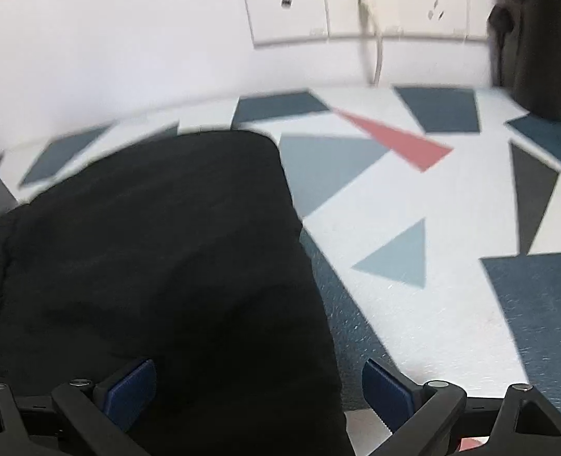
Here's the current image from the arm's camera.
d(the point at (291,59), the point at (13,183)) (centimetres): 36.0
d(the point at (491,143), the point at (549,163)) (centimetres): 6.1
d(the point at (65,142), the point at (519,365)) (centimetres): 51.7
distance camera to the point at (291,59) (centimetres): 41.4
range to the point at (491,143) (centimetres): 32.3
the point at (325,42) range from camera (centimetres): 40.0
